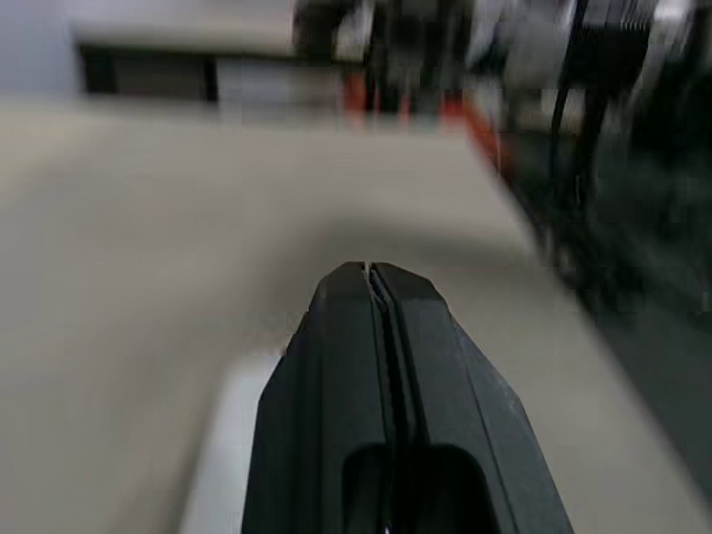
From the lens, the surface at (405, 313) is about 7.4 cm away.
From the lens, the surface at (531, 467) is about 6.3 cm away.
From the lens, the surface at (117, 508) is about 18.6 cm away.
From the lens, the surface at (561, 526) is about 5.9 cm away.
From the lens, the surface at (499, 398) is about 6.7 cm away.
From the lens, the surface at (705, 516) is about 21.0 cm away.
